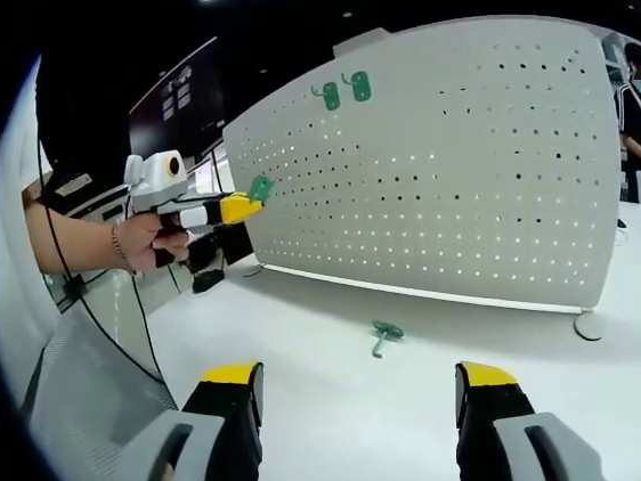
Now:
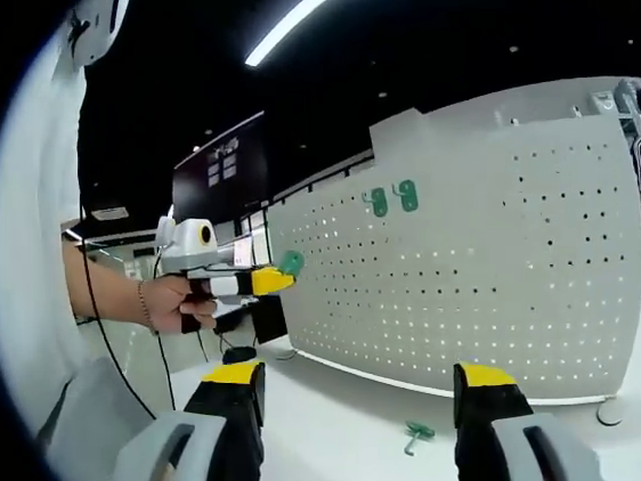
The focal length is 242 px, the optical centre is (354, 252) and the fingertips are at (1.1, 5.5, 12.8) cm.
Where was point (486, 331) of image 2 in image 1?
[451, 239]
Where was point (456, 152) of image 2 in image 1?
[412, 45]
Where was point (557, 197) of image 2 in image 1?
[525, 109]
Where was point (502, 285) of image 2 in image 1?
[466, 192]
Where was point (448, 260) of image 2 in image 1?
[408, 166]
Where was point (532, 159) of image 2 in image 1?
[497, 59]
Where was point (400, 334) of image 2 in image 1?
[363, 244]
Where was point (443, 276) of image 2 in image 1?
[402, 180]
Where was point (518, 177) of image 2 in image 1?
[481, 76]
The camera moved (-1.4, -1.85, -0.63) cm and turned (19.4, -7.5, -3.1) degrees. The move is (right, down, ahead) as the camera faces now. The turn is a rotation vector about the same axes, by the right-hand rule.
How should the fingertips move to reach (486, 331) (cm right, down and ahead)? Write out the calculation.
Match in image 1: (451, 239)
Lens distortion: too large to triangulate
Depth ≈ 27.6 cm
Right of the camera ≈ 17.6 cm
Down from the camera ≈ 10.5 cm
From the fingertips = (right, down, depth) − fingertips = (17.6, 10.5, 27.6) − (1.1, 5.5, 12.8) = (16.5, 5.0, 14.8) cm
Would closing now pinch that exact spot? no
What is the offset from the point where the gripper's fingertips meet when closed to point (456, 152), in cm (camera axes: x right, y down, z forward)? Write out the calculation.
Match in image 1: (412, 45)
Lens distortion: too large to triangulate
Depth ≈ 27.3 cm
Right of the camera ≈ 13.2 cm
Down from the camera ≈ -13.0 cm
From the fingertips = (right, down, depth) − fingertips = (13.2, -13.0, 27.3) − (1.1, 5.5, 12.8) = (12.1, -18.5, 14.5) cm
Would closing now pinch that exact spot? no
